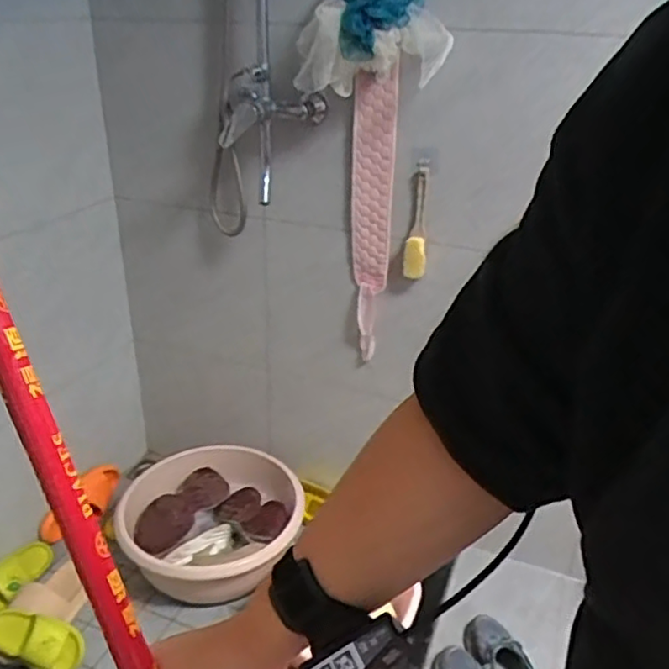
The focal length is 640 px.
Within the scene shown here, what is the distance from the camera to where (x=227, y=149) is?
1.14 metres

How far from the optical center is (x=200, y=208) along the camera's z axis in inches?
55.75

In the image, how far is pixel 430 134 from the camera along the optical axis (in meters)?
1.08

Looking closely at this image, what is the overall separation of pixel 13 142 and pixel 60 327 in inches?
19.01

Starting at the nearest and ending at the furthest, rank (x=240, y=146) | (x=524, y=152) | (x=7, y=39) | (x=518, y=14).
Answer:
(x=7, y=39) < (x=518, y=14) < (x=524, y=152) < (x=240, y=146)

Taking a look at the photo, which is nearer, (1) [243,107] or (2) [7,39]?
(2) [7,39]

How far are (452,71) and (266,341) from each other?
0.74 metres

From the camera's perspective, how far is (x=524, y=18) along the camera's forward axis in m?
0.94

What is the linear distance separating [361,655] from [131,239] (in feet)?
3.56

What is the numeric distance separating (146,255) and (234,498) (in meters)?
0.59

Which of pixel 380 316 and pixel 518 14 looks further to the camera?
pixel 380 316

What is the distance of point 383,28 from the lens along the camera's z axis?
1.00 m

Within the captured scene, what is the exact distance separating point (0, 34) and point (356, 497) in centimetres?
50.9

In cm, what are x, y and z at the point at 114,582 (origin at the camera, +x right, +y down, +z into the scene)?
(-13.9, 15.7, 40.5)

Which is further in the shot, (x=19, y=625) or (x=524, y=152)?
(x=19, y=625)

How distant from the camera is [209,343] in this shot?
146.4 centimetres

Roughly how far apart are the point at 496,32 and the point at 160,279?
82.9 centimetres

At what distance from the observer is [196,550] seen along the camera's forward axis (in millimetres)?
1351

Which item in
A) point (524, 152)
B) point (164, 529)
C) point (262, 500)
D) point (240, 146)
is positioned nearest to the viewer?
point (524, 152)

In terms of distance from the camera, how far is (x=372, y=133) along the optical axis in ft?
3.68

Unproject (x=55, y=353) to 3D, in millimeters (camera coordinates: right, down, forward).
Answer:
(-595, 40, 1371)

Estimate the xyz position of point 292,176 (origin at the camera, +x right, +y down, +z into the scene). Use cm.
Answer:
(-7.6, -28.8, 116.7)

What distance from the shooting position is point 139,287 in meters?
1.39
